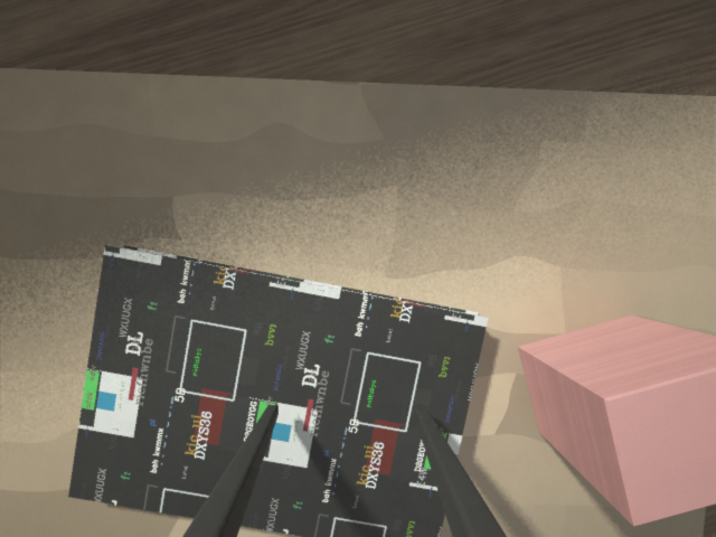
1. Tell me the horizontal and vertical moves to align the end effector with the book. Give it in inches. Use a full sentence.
The horizontal and vertical correction to target the book is 1.9 inches to the left and 0.9 inches up.
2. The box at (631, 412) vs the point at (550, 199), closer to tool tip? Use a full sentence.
In the comparison of the box and the point at (550, 199), the gripper's nearest is the box.
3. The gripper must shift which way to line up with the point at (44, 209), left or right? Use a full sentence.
Measured against the claw, the point at (44, 209) lies left.
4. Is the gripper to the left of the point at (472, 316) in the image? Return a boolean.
True
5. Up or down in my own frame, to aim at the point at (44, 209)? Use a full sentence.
To face the point at (44, 209) head-on, the arm should shift in its camera frame up.
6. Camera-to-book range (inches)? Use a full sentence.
Seen from the camera, the book lies at a depth of 6.7 inches.
